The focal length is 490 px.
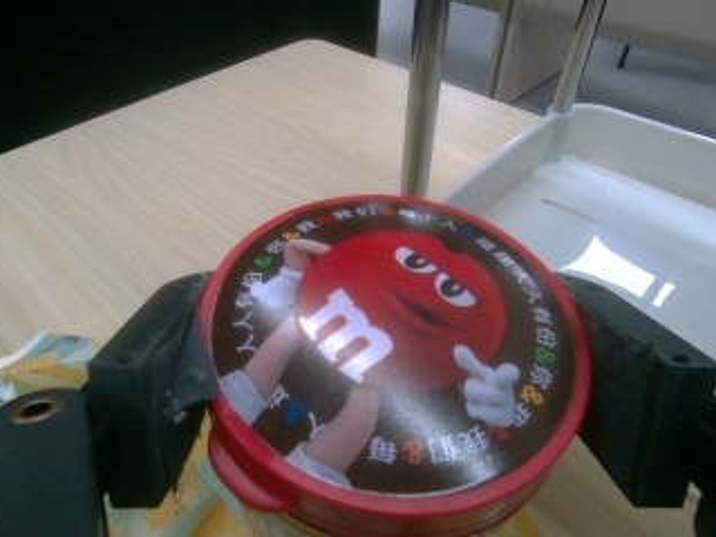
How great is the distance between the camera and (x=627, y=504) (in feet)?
0.73

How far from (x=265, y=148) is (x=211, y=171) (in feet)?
0.17

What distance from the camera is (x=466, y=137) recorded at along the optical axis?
0.44 metres

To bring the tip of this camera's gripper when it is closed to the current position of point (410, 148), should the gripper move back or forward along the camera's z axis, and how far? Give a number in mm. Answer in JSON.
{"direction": "forward", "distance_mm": 93}

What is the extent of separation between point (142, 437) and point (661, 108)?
2055 millimetres

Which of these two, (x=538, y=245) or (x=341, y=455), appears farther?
(x=538, y=245)

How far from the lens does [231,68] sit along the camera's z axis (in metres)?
0.55

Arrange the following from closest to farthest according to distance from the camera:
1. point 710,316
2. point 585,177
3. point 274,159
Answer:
point 710,316
point 585,177
point 274,159

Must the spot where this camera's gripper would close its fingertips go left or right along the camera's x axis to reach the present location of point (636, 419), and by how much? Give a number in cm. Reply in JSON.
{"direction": "right", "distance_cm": 3.8}

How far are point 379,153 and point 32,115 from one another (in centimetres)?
67.5

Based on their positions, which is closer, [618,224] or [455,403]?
[455,403]

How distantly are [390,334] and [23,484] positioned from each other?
0.173ft

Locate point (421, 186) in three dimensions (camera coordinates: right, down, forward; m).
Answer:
(0.028, -0.036, 0.217)

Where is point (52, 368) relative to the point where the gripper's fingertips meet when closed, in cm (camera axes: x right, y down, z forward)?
(-12.5, 3.3, 7.4)

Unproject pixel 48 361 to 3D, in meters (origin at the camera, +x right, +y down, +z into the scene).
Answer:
(-0.125, 0.038, 0.189)

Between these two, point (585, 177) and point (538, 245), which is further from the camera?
point (585, 177)

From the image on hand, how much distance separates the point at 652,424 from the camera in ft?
0.23

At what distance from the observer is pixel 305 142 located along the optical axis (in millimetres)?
433

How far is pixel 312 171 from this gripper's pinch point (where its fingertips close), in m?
0.30

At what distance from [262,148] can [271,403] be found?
38.3 cm

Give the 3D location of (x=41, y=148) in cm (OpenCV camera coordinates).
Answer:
(-29.0, -11.0, 42.8)

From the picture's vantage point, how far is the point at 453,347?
8.0 cm

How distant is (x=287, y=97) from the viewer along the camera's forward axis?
497 mm

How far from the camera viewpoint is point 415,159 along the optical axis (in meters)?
0.21

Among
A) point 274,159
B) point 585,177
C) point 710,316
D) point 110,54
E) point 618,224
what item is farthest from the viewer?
point 110,54

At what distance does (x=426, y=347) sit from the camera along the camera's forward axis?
0.08 metres

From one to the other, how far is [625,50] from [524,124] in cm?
193.0
